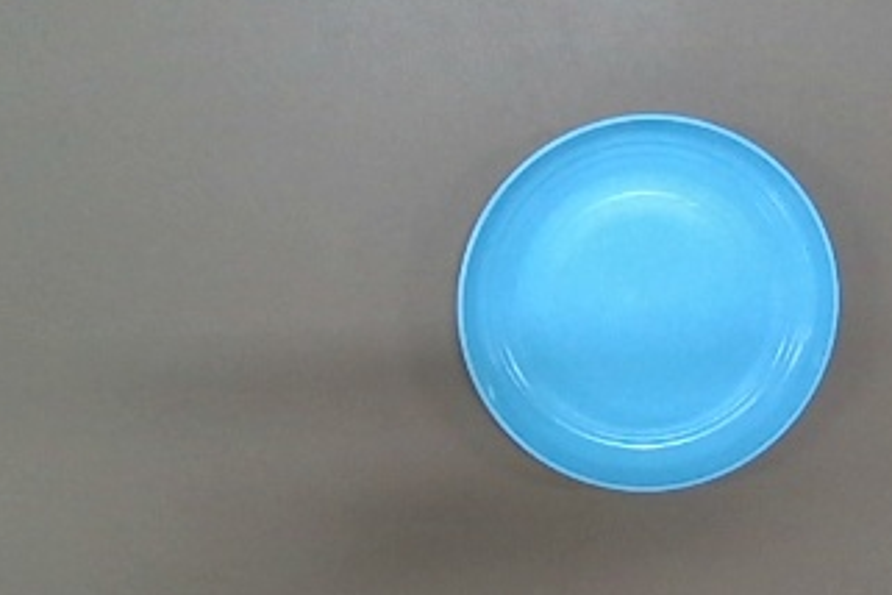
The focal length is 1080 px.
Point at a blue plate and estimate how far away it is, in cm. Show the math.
Location: (648, 273)
Endpoints: (513, 438), (782, 169)
Apparent size = sqrt((782 - 513)**2 + (438 - 169)**2) = 380 px
Actual size ~ 19.7 cm
Distance = focal length * actual size / apparent size = 1080 * 19.7 / 380 = 56.0 cm
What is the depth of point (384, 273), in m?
0.569
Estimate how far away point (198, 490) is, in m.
0.585
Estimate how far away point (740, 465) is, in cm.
60.0
